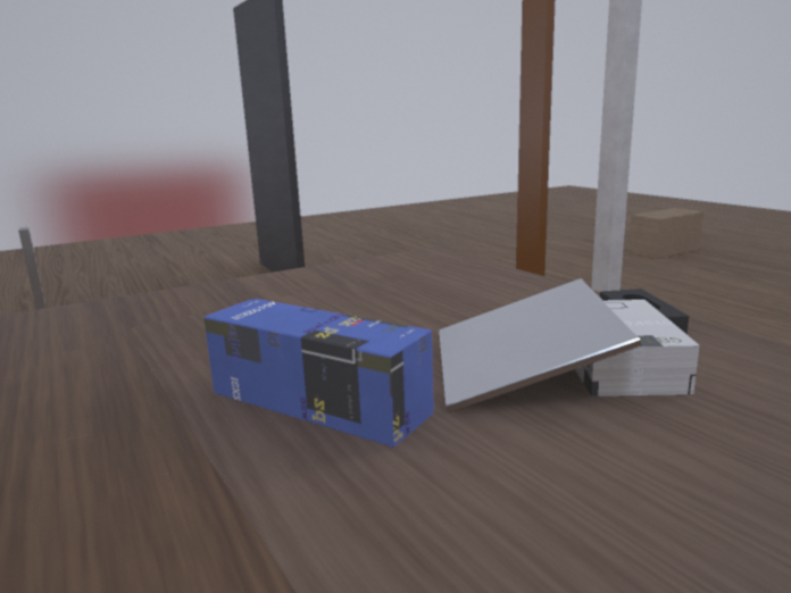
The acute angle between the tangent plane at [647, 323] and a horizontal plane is 0 degrees.
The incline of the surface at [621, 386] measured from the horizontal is 90 degrees.
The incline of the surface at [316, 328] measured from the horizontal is 0 degrees.
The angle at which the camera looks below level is 17 degrees.
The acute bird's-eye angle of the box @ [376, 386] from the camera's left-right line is 33 degrees.
